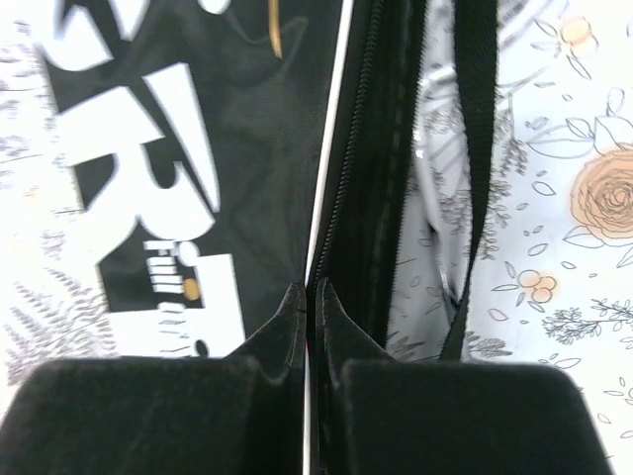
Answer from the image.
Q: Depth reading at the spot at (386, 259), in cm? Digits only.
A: 19.6
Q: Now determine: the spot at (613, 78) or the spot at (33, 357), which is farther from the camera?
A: spot at (33, 357)
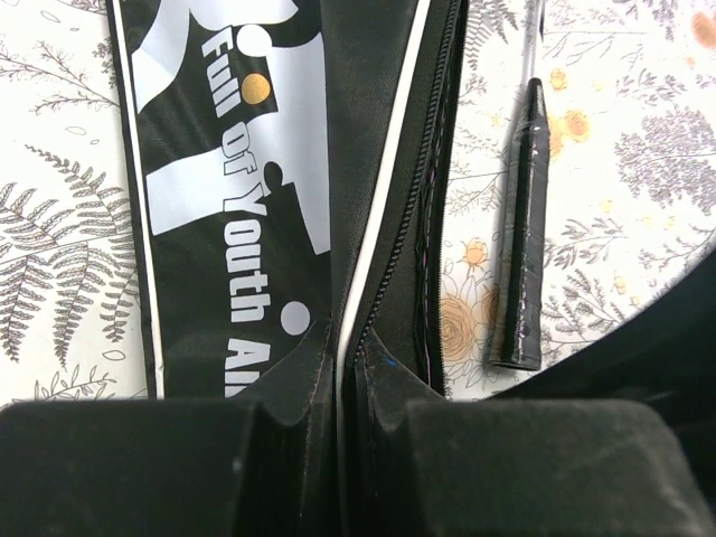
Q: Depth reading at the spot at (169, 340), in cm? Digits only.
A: 19.9
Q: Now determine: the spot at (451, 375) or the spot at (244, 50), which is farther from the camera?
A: spot at (451, 375)
